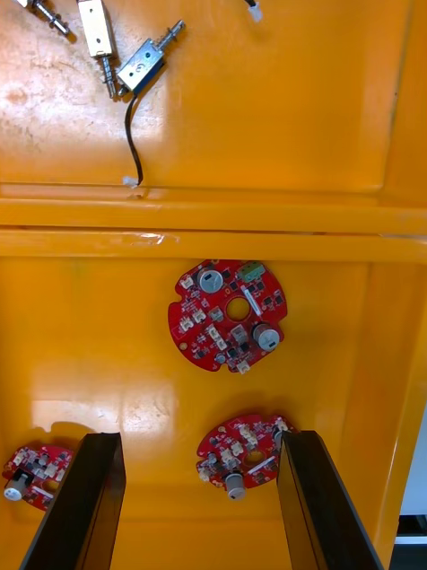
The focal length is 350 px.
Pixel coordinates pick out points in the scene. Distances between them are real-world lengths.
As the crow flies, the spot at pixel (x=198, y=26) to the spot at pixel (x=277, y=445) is 0.32 meters.
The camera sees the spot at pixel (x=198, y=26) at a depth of 0.22 meters.
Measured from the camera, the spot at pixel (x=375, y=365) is 0.27 meters away.
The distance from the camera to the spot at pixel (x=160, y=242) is 0.19 meters.
